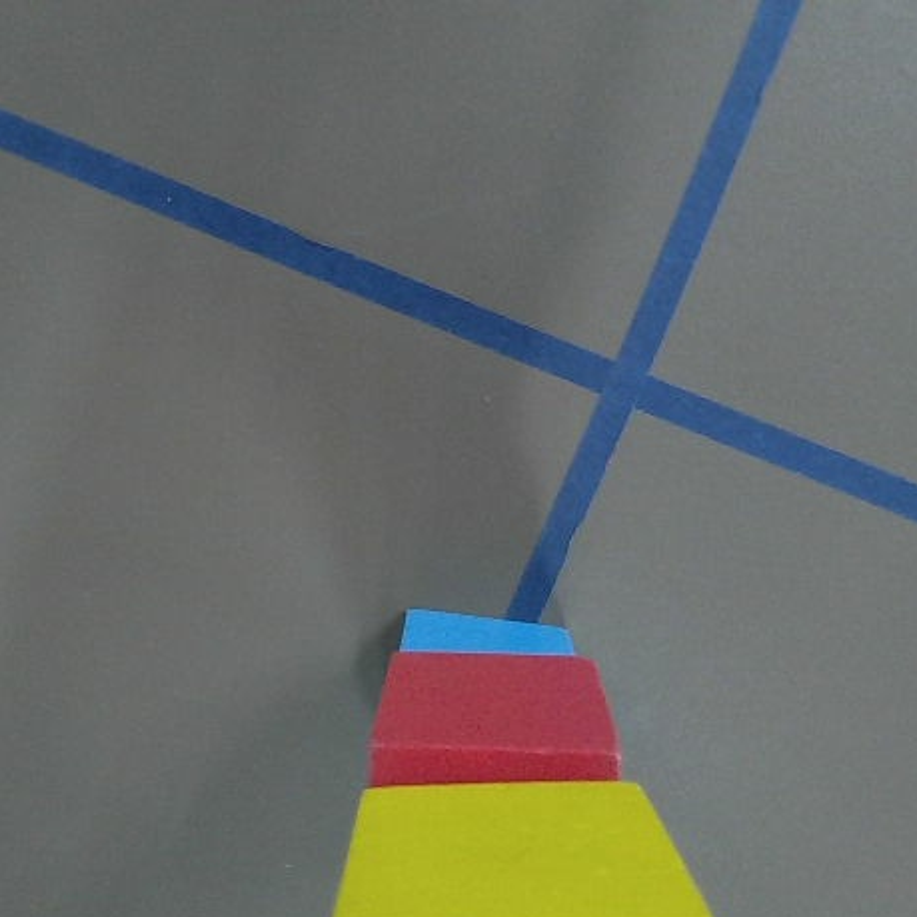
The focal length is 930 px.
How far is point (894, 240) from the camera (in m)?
0.25
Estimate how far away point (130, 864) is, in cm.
29.2
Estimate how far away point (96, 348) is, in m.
0.26
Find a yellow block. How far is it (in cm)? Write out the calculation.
Pixel: (496, 870)
Endpoints: (346, 870), (686, 870)
Size in the image = 686 - 346 = 340 px
Physical size ~ 5.3 cm
Depth = focal length * physical size / size in the image = 930 * 5.3 / 340 = 14.5 cm
